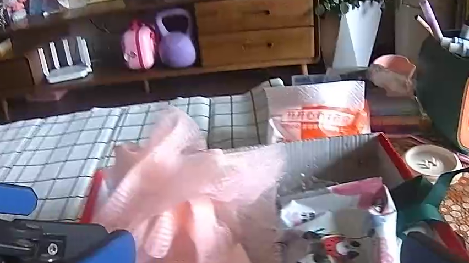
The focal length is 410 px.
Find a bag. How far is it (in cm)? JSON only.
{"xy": [139, 41], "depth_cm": 174.1}
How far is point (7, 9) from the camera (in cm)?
176.7
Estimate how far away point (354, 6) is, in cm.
168.8
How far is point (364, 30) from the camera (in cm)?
178.5
